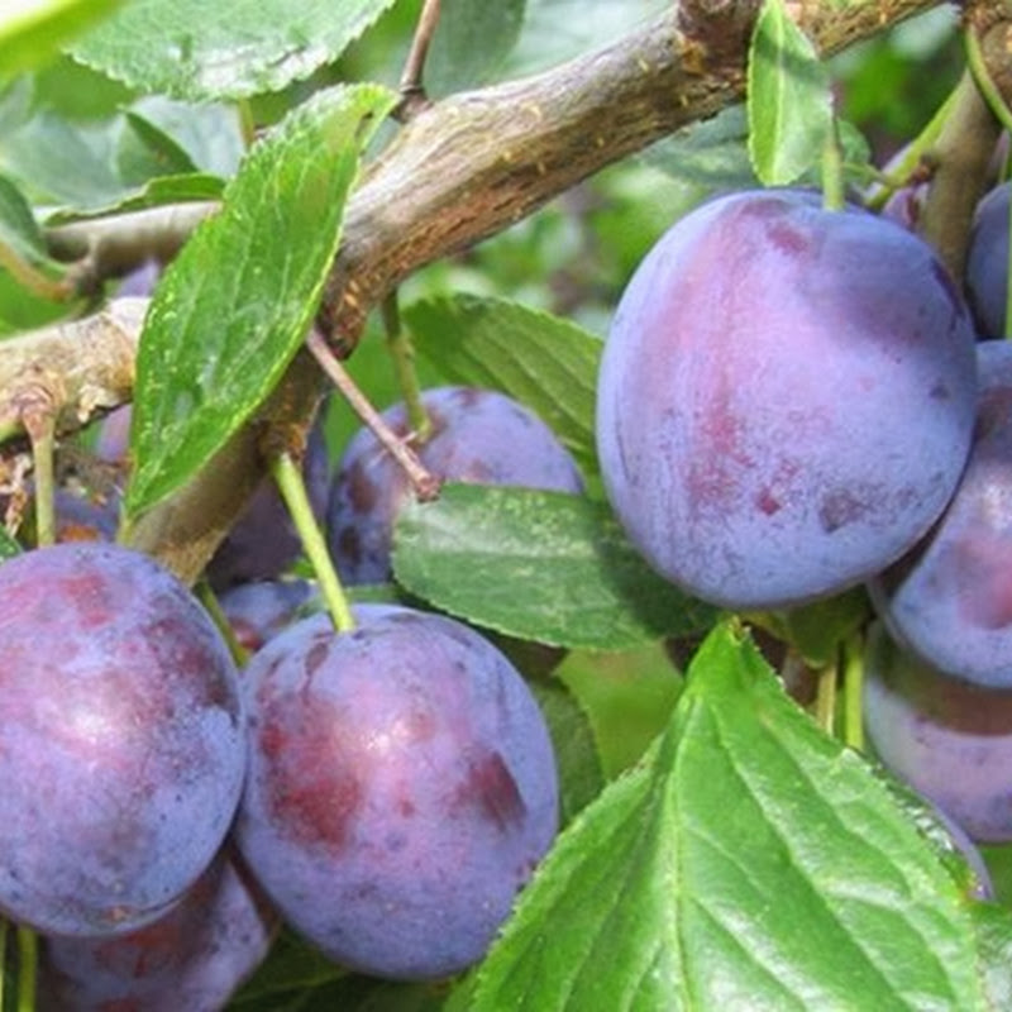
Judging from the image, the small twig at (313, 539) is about 2.2 cm long.
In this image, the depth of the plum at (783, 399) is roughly 32.7 cm.
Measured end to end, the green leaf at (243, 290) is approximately 5.3 cm.
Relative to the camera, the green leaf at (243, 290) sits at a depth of 33.7 cm.
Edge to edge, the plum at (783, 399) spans 4.1 cm.
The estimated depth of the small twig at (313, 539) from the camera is 35.5 cm.
